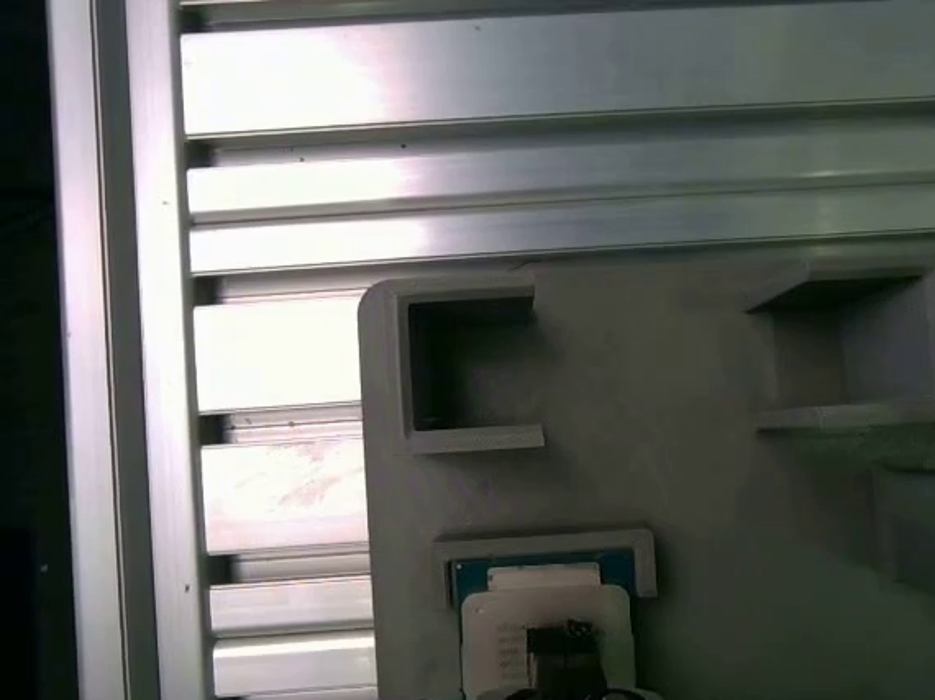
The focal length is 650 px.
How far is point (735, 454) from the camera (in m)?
0.181
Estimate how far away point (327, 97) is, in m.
0.187
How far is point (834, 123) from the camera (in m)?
0.192
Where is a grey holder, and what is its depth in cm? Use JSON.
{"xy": [865, 353], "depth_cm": 17.0}
